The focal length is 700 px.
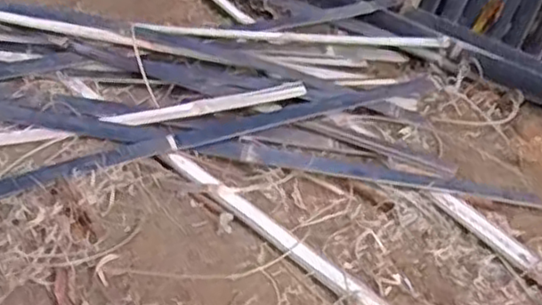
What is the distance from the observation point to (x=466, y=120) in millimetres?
1258

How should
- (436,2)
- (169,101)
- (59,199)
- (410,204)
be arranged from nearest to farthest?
1. (59,199)
2. (410,204)
3. (169,101)
4. (436,2)

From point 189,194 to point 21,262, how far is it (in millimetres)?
265

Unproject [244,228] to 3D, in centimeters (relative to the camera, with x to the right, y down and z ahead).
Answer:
(-3.9, 10.5, 96.9)

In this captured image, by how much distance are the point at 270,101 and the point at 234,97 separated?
0.06 metres

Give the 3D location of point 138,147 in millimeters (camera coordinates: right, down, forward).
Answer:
(-203, -8, 1047)

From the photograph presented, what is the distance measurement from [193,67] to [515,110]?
0.57m

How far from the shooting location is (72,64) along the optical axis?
1.22 metres

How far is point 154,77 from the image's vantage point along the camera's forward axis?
49.23 inches

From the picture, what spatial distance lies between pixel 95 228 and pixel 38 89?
1.243 feet

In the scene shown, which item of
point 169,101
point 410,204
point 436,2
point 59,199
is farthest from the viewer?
point 436,2

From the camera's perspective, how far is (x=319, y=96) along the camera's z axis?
1193 mm

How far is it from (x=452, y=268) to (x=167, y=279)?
379 mm

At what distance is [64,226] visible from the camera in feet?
2.94

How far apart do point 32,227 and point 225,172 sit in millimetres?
309

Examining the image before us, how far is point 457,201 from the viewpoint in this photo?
1.07 m

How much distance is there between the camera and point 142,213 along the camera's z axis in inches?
37.71

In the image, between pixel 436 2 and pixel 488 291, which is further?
pixel 436 2

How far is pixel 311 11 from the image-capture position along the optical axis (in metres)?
1.52

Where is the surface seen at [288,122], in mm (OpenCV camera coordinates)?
(26, -49, 1155)

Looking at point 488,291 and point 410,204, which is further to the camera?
point 410,204

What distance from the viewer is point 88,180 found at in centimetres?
94.7
